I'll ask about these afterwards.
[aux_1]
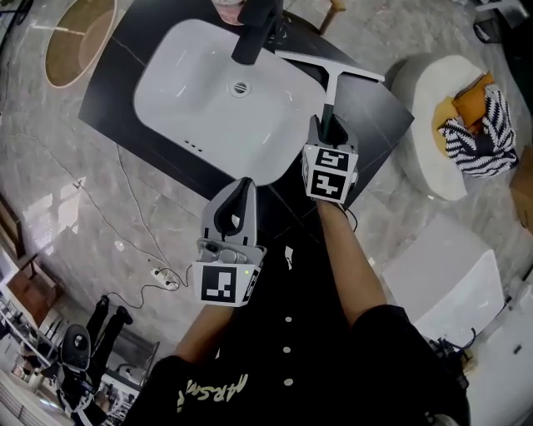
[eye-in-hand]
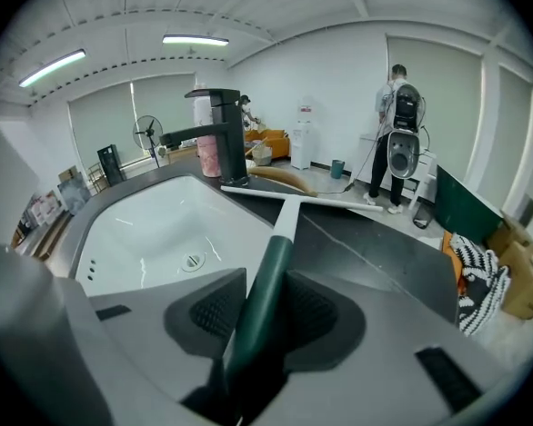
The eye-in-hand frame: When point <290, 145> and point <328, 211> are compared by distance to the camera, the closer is point <328, 211>.
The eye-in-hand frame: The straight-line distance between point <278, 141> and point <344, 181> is 151 cm.
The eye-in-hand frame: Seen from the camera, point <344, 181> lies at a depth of 201 cm.
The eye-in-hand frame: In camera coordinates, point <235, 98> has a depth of 20 cm.
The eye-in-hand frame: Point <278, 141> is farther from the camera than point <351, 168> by 47 cm.
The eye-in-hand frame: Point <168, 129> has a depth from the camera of 275 cm.
